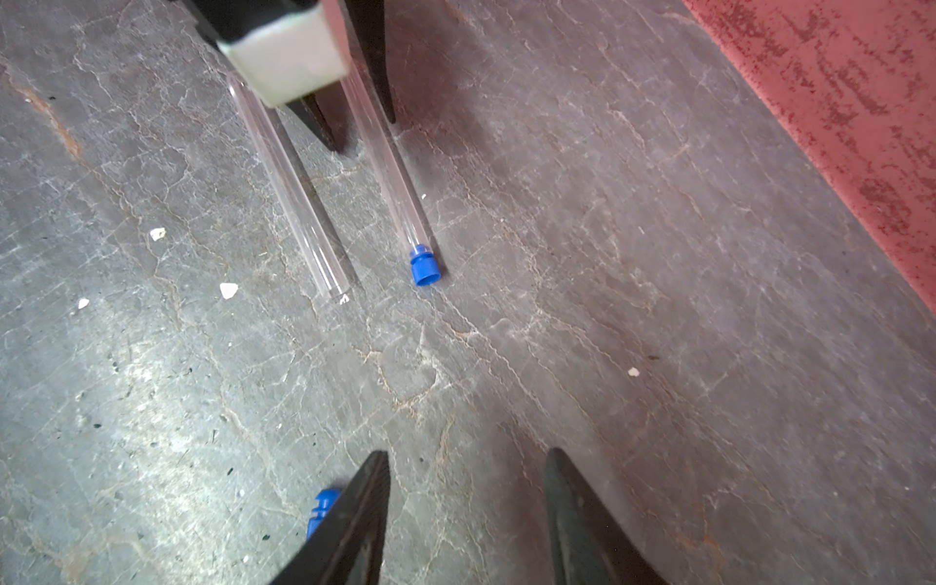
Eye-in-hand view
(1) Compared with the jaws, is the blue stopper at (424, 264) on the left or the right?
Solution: left
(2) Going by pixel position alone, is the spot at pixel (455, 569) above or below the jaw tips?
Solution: below
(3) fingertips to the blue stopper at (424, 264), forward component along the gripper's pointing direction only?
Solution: 110mm
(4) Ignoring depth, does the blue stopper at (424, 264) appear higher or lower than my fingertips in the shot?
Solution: higher
